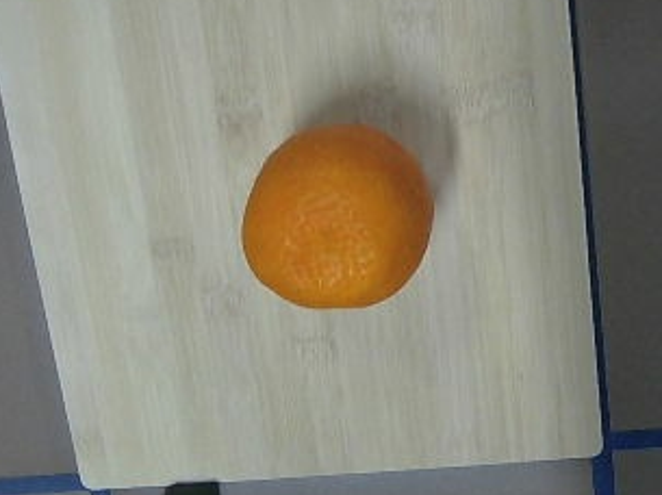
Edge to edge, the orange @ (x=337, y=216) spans 6.9 cm.
